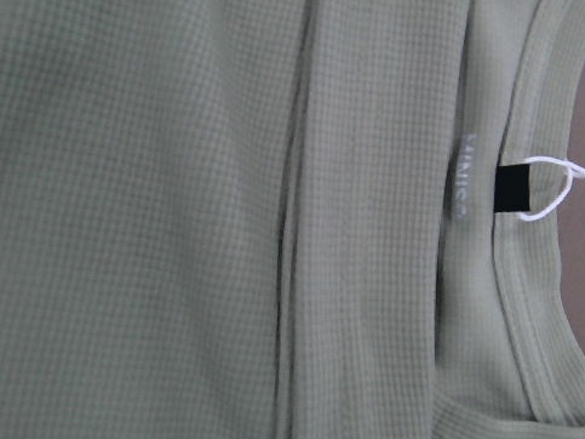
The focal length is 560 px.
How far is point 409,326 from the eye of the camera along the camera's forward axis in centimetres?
15.3

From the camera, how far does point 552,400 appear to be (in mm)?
167

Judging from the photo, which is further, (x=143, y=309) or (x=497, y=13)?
(x=497, y=13)

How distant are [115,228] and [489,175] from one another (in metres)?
0.108

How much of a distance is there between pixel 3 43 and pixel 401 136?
10.2cm

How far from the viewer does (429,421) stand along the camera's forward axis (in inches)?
5.94

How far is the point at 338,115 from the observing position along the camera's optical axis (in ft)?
0.518

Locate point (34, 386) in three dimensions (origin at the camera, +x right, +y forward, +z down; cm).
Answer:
(-6.1, 13.6, 4.0)

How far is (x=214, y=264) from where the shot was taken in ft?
0.481

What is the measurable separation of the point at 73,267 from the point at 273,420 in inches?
2.51

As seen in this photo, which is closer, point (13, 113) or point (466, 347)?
point (13, 113)

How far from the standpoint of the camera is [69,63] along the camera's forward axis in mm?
141

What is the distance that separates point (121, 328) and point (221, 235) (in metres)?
0.034

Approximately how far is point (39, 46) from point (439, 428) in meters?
0.145

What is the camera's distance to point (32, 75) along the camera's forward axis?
137 mm

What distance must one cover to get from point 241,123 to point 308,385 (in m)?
0.072

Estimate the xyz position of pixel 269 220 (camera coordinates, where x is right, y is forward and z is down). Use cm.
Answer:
(-0.6, 15.2, 0.0)

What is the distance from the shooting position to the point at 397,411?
5.90 inches

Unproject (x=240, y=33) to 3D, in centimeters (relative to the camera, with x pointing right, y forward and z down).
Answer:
(-1.4, 15.5, -5.0)

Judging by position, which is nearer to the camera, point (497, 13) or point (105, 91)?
point (105, 91)

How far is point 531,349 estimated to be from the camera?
16.6 cm
